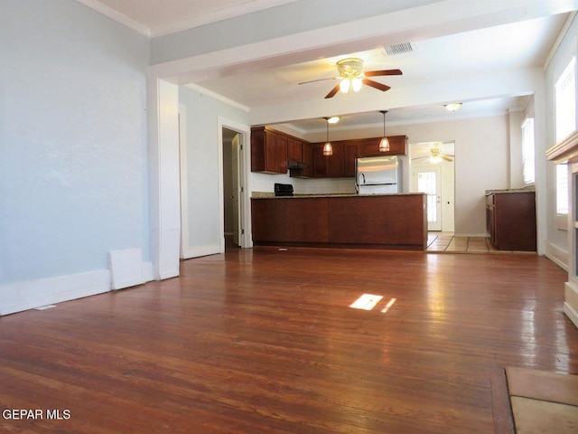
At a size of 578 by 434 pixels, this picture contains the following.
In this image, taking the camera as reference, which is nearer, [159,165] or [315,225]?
[159,165]

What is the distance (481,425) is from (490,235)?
6.40 m

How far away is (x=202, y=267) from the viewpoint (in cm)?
462

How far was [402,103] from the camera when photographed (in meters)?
5.82

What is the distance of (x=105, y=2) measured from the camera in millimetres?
3314

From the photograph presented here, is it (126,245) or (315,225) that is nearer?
(126,245)

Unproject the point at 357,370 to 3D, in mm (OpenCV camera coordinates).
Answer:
(284, 638, 1569)

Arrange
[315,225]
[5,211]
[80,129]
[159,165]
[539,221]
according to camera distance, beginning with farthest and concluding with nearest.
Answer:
1. [315,225]
2. [539,221]
3. [159,165]
4. [80,129]
5. [5,211]

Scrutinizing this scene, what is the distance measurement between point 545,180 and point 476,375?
468cm

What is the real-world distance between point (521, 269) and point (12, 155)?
4.75 metres

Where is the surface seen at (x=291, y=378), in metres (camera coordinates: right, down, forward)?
(0.01, 0.64, 1.50)

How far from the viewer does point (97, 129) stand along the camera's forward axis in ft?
10.9

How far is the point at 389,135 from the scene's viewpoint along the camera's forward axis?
337 inches

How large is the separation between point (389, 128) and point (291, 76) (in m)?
4.07

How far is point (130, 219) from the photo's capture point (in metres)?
3.63

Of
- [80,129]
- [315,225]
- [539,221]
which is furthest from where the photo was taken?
[315,225]

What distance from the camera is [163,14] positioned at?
11.6 feet

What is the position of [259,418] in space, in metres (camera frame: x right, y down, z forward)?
(-0.09, 0.65, 1.21)

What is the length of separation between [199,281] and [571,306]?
9.59ft

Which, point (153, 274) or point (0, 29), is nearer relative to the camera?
point (0, 29)

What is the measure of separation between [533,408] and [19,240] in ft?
10.4

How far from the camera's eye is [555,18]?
376 centimetres

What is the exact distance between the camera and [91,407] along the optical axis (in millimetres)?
1298
